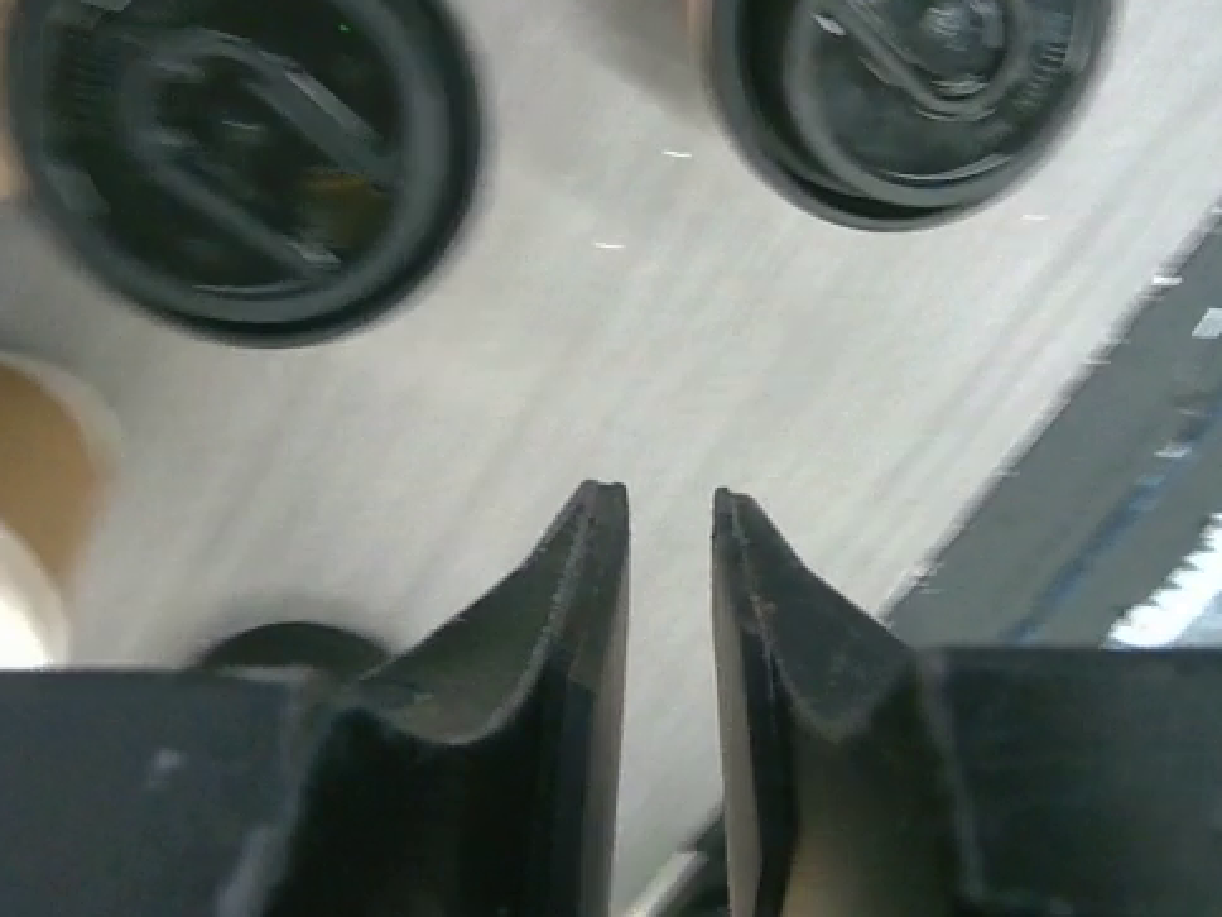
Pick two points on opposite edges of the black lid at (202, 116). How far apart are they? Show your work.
Real size ≈ 7.9 cm
Endpoints: (28, 172), (461, 34)
Apparent size = √((461 − 28)² + (172 − 34)²) = 454 px
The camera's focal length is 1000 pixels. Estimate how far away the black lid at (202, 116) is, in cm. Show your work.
Distance from the camera = focal length × real size / apparent size = 1000 × 7.9 / 454 = 17.4 cm
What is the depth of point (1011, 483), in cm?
37.6
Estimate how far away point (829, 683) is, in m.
0.075
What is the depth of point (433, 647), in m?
0.085
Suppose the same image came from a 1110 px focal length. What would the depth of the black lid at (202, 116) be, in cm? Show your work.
Distance from the camera = focal length × real size / apparent size = 1110 × 7.9 / 454 = 19.3 cm
